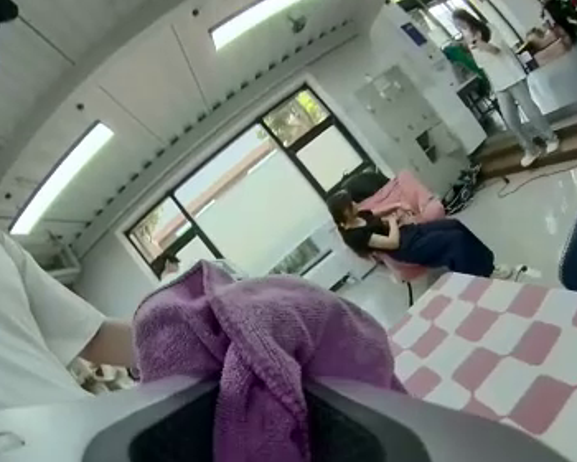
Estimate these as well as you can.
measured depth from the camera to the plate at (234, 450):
No plate visible.
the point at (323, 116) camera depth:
385 centimetres.
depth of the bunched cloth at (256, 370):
8 centimetres.
